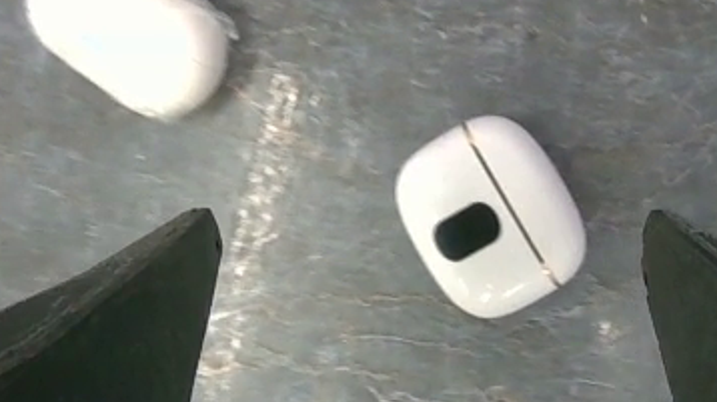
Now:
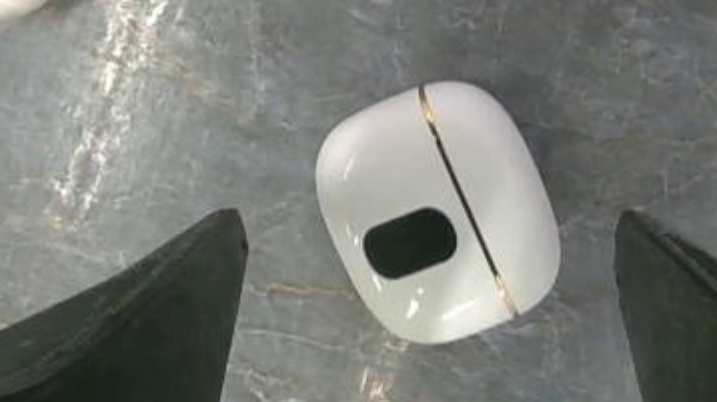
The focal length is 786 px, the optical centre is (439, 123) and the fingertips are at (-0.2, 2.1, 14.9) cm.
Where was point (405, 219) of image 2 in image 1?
[460, 213]
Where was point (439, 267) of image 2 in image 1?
[489, 247]
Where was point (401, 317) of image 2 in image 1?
[468, 293]
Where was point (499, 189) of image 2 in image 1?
[529, 185]
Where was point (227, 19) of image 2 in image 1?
[326, 99]
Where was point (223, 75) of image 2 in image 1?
[326, 139]
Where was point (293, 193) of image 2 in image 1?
[384, 221]
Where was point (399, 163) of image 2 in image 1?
[452, 174]
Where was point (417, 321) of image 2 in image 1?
[480, 295]
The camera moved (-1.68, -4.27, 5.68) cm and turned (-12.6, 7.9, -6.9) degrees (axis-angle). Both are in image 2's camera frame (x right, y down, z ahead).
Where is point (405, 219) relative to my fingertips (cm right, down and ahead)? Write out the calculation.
In image 1: (460, 213)
Lens distortion: small
Without the rotation = (460, 213) rotated by (12.6, -7.9, 6.9) degrees = (351, 35)
Disparity in y = 35 - 219 = -184 px
Pixels from centre = 35 - 123 = -88 px
Depth = (focal length × move down - pixels from centre × move ahead) / disparity = (786 × (-4.27) - (-88) × 5.68) / (-184) = (-3356.22 - (-499.84)) / (-184) = -2856.38 / (-184) = 15.5 cm
Right of the camera = (x - centre x) × depth / focal length = (405 - 439) × 15.5 / 786 = -0.7 cm
Down from the camera = (y - centre y) × depth / focal length = (219 - 123) × 15.5 / 786 = 1.9 cm
From the fingertips = (right, down, depth) - fingertips = (-0.7, 1.9, 15.5) - (-0.2, 2.1, 14.9) = (-0.5, -0.2, 0.6) cm
Between the fingers? maybe
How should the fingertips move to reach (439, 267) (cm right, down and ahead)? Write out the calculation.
In image 1: (489, 247)
Lens distortion: small
Without the rotation = (489, 247) rotated by (12.6, -7.9, 6.9) degrees = (376, 72)
Disparity in y = 72 - 267 = -195 px
Pixels from centre = 72 - 123 = -51 px
Depth = (focal length × move down - pixels from centre × move ahead) / disparity = (786 × (-4.27) - (-51) × 5.68) / (-195) = (-3356.22 - (-289.68)) / (-195) = -3066.54 / (-195) = 15.7 cm
Right of the camera = (x - centre x) × depth / focal length = (439 - 439) × 15.7 / 786 = 0.0 cm
Down from the camera = (y - centre y) × depth / focal length = (267 - 123) × 15.7 / 786 = 2.9 cm
From the fingertips = (right, down, depth) - fingertips = (0.0, 2.9, 15.7) - (-0.2, 2.1, 14.9) = (0.2, 0.8, 0.8) cm
Between the fingers? maybe
